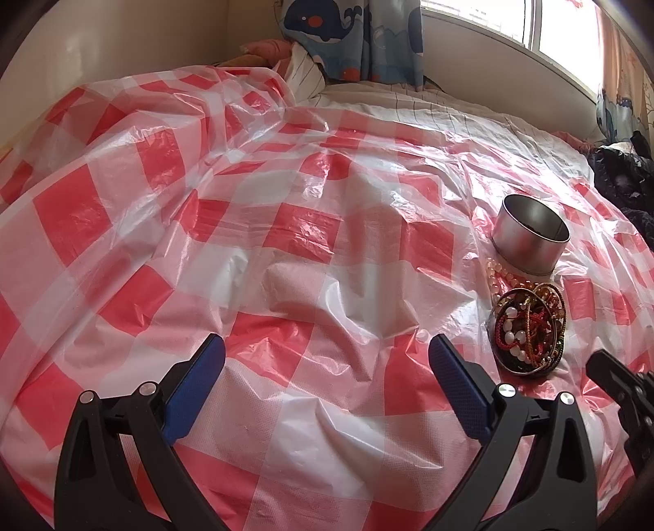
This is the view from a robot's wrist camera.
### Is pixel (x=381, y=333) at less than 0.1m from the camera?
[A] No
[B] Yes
A

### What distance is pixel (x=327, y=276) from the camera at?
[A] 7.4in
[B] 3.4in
A

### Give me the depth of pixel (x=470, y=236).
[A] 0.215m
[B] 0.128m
A

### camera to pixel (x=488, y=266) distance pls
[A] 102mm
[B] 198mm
B

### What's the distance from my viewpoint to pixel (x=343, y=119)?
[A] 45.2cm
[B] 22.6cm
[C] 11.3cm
A

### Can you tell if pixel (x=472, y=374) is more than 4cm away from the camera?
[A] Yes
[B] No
A

